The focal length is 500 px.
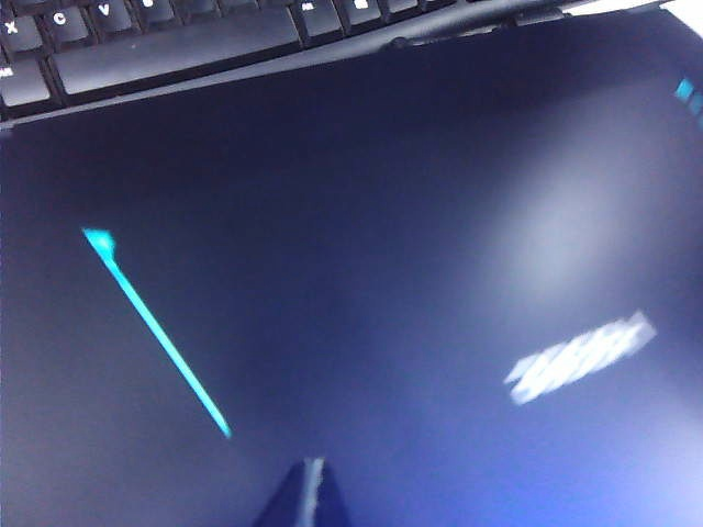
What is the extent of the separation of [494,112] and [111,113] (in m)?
0.166

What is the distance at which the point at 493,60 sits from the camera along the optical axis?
0.245m

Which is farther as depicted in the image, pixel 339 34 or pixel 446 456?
pixel 339 34

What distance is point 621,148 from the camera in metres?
0.234

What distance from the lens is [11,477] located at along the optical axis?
146 millimetres

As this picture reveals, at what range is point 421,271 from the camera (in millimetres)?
193

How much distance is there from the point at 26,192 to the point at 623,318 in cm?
23.1

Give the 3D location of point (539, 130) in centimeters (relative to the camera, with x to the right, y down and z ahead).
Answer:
(8.3, -6.2, 23.1)

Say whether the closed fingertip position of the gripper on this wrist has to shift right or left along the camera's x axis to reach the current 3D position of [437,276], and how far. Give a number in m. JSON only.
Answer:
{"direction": "right", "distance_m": 0.039}

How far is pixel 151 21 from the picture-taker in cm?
22.1

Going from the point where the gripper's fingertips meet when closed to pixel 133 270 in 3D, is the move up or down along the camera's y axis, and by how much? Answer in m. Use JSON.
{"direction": "up", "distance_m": 0.036}

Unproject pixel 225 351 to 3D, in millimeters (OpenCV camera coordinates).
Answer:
(-46, 30, 170)

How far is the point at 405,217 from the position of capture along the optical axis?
0.201 meters

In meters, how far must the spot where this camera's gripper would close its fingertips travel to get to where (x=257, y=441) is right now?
0.072

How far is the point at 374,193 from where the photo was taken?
0.669ft

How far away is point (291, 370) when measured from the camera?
17.0 cm

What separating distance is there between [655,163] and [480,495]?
17.2cm

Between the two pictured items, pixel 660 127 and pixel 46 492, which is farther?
pixel 660 127

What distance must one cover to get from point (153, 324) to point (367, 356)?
0.074m

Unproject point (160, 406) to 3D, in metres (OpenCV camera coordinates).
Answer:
(-0.064, 0.045, 0.160)

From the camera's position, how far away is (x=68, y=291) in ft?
0.558

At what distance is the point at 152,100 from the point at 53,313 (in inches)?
3.77

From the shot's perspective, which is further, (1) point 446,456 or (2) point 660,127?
(2) point 660,127

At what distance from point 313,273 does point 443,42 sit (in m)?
0.141

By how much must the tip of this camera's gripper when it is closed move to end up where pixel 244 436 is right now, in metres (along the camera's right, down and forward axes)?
(-0.028, 0.017, 0.065)
